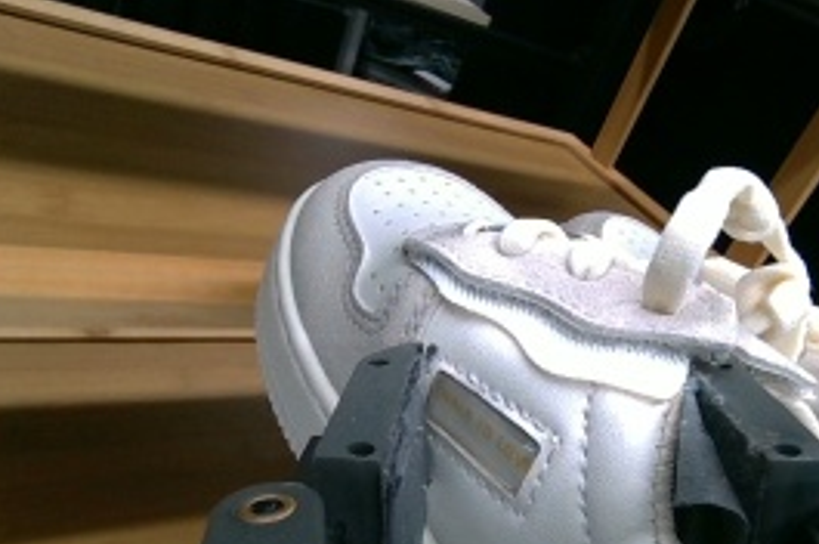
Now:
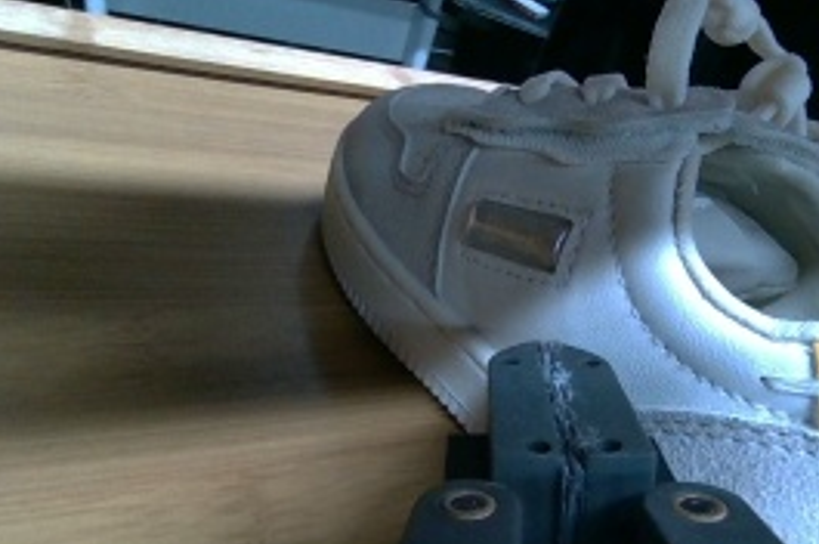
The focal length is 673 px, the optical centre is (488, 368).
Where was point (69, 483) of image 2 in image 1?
out of view
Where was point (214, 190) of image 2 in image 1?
[69, 83]
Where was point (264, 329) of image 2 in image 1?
[89, 143]
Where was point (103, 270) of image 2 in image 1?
out of view
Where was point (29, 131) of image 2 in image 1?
out of view
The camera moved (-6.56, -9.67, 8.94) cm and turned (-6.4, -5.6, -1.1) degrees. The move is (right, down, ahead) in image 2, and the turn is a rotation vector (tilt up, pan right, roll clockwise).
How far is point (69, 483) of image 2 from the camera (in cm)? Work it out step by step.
Match in image 1: out of view, so can't triangulate
Depth by eye: about 10.4 cm
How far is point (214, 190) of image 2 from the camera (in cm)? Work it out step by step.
Match in image 1: (69, 83)
Lens distortion: small
With the camera's turn undone = (69, 83) rotated by (6.4, 5.6, 1.1) degrees = (142, 1)
Disparity in y = 1 - 190 = -189 px
Pixels from centre = 1 - 368 = -367 px
Depth = (focal length * move down - pixels from centre * move ahead) / disparity = (673 * (-9.67) - (-367) * 8.94) / (-189) = (-6507.91 - (-3280.98)) / (-189) = -3226.93 / (-189) = 17.1 cm
